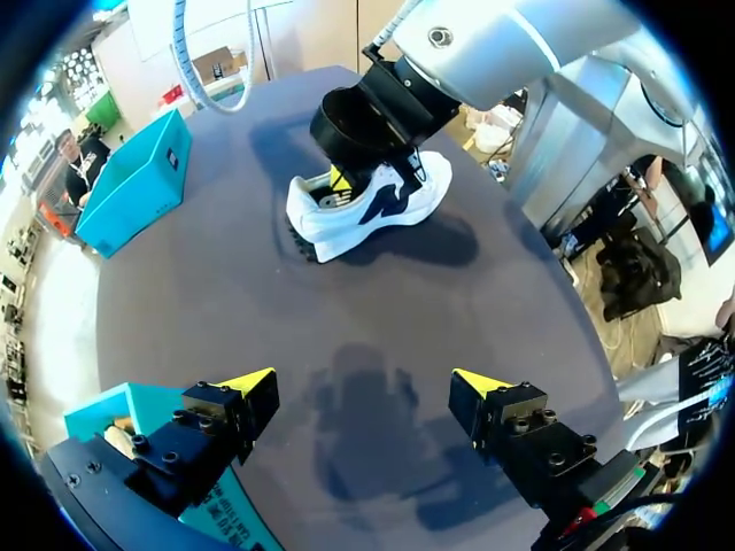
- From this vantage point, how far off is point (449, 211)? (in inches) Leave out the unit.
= 15.4
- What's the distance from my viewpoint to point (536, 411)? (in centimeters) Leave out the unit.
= 6.1
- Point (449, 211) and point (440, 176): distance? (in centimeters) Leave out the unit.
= 6.8
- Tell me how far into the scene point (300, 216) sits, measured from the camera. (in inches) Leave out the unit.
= 10.9
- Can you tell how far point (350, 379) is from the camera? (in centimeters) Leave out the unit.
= 28.4
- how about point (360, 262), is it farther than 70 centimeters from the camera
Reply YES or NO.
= NO
